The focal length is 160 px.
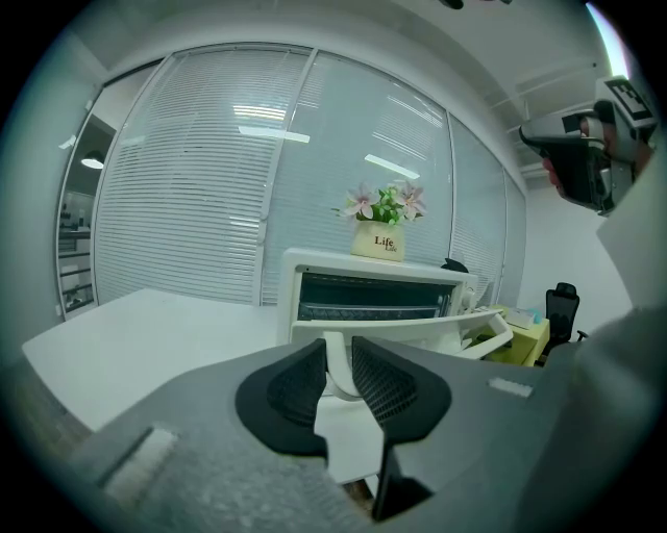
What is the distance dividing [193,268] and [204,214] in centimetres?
23.0

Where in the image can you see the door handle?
[418,332]

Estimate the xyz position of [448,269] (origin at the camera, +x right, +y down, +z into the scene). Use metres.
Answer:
(0.646, 0.032, 0.777)

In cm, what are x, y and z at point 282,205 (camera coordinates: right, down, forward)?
(-21.1, -23.8, 60.7)

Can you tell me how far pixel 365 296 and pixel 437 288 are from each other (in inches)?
7.10

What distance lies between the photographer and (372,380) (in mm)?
83

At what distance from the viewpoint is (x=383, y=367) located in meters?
0.074

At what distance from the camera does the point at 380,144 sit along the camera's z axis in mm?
690

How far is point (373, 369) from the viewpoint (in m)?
0.082

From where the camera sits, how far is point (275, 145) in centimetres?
56.3

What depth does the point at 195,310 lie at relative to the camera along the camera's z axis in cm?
45.1

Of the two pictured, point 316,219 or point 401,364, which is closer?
point 401,364

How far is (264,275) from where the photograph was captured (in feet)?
2.035

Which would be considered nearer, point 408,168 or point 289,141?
point 289,141

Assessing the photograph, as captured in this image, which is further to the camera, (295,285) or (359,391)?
(295,285)

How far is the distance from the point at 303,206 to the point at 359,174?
307 millimetres

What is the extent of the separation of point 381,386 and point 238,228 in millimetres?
686

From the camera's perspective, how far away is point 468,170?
90.3cm
